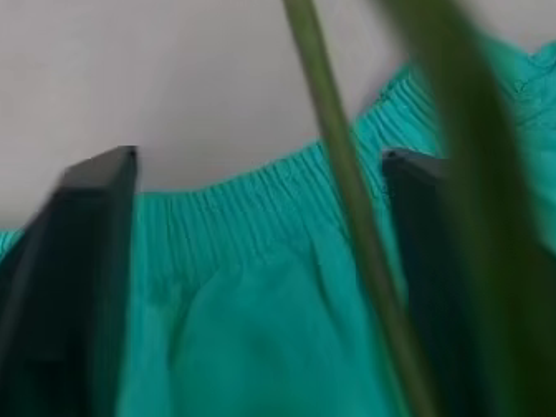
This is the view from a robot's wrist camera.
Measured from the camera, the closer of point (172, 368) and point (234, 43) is point (172, 368).
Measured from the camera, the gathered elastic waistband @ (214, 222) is 0.182 meters away.
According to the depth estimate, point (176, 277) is 0.174 meters from the camera.
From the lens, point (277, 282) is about 0.177 meters away.
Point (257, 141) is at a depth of 0.213 meters.
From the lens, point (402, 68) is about 0.218 meters away.
